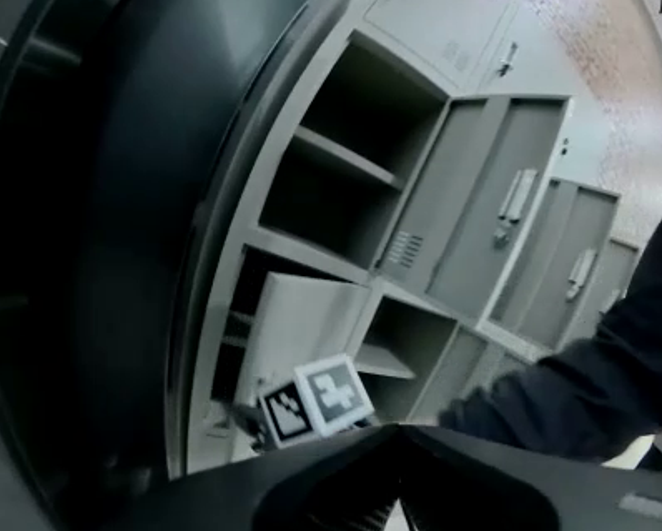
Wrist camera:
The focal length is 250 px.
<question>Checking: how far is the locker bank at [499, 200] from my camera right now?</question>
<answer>32.7 cm.</answer>
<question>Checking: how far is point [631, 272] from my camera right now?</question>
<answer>40.8 cm.</answer>
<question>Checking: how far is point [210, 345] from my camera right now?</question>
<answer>48.8 cm.</answer>
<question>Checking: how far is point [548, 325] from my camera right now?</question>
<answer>41.1 cm.</answer>
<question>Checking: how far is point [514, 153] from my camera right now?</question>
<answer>32.3 cm.</answer>
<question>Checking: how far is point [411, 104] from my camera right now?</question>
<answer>52.9 cm.</answer>
